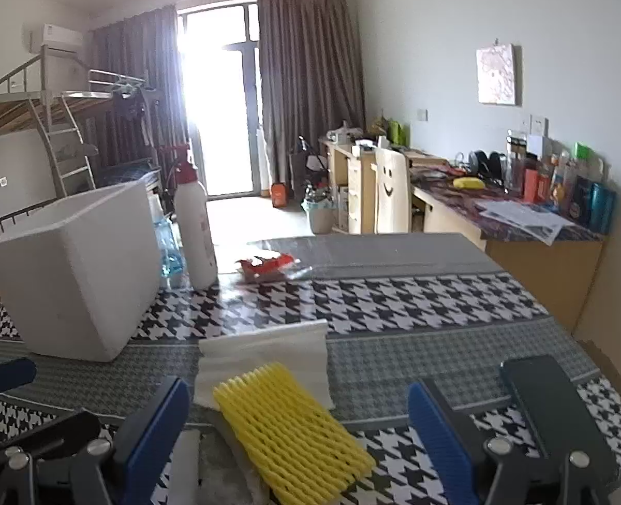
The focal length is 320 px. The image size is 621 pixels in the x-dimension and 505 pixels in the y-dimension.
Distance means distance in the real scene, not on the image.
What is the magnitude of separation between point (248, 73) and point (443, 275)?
11.838ft

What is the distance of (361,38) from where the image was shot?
9.576ft

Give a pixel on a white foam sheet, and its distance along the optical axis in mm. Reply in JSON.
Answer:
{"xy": [266, 357], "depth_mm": 242}

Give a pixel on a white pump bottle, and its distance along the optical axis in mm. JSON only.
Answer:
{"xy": [196, 233], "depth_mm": 373}

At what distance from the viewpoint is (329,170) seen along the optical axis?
2812 millimetres

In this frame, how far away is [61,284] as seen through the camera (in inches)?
8.88

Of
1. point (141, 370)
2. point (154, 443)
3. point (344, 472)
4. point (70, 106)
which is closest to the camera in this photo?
point (154, 443)

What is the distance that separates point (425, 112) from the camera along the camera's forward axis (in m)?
1.879

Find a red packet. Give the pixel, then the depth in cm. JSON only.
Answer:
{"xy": [266, 267], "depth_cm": 40.7}

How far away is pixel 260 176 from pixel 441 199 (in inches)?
123.03

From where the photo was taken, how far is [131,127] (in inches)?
122.58

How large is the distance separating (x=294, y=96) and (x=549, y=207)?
9.948ft

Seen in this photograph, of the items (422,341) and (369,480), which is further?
(422,341)

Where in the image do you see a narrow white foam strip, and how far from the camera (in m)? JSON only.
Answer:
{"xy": [182, 497], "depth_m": 0.147}

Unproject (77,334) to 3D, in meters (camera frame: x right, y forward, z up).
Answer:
(-0.235, 0.250, -0.075)

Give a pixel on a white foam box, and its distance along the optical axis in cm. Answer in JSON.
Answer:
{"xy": [80, 274], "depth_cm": 22.8}

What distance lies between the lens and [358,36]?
2971mm

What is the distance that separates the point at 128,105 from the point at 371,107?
2350 mm

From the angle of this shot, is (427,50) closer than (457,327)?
No

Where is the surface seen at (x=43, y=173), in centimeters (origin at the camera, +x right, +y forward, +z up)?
(-256.9, 221.3, 89.4)

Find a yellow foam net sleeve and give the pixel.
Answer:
[292,440]

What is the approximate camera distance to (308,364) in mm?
247

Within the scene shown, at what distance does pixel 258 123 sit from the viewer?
3443 mm
